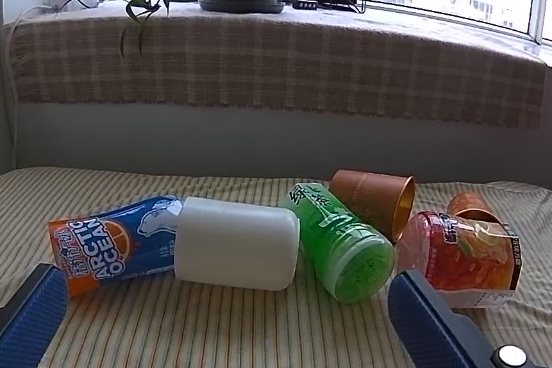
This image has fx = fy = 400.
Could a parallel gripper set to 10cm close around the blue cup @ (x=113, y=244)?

Yes

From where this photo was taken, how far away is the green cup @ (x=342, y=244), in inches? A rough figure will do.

About 12in

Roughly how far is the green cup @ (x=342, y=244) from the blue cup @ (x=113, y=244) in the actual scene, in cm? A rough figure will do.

About 18cm

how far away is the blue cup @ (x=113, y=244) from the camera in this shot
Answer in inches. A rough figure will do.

About 12in

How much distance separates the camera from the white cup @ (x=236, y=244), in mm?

About 300mm

